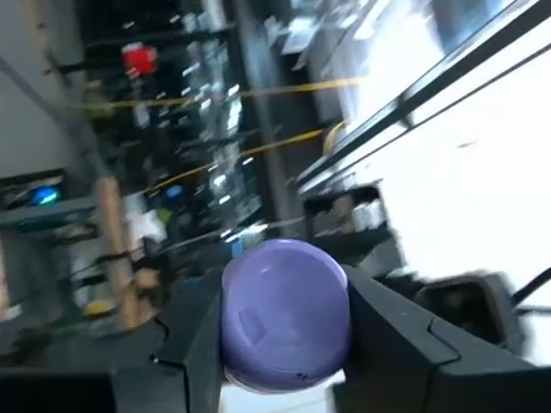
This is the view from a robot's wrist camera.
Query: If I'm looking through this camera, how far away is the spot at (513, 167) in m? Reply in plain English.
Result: From where the picture was taken, the spot at (513, 167) is about 1.80 meters away.
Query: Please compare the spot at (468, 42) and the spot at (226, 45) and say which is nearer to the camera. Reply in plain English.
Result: Between the spot at (468, 42) and the spot at (226, 45), the one closer to the camera is the spot at (468, 42).
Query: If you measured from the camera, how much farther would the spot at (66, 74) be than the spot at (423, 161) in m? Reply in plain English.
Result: In this image, the spot at (66, 74) is behind the spot at (423, 161) by roughly 1.84 meters.
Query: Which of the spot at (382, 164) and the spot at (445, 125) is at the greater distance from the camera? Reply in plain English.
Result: Checking the spot at (382, 164) against the spot at (445, 125), the farther from the camera turns out to be the spot at (382, 164).
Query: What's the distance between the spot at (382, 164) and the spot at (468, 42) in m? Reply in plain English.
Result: Measured point to point, the spot at (382, 164) and the spot at (468, 42) are 1.27 meters apart.
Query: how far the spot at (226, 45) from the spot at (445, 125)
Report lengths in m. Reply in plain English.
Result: The spot at (445, 125) lies at a distance from the spot at (226, 45) of about 3.70 meters.
